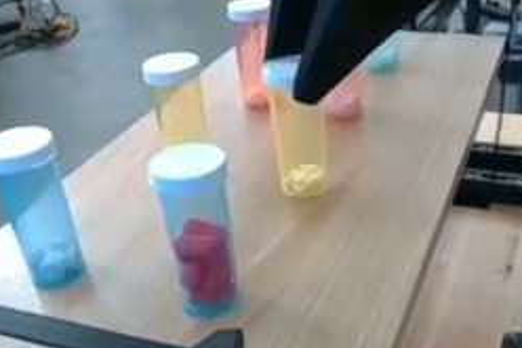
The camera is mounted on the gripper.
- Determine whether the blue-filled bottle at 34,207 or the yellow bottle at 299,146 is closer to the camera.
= blue-filled bottle
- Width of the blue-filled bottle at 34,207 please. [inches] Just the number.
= 0.9
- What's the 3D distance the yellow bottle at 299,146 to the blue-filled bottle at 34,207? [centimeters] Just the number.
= 11.6
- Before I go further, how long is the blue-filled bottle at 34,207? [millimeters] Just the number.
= 64
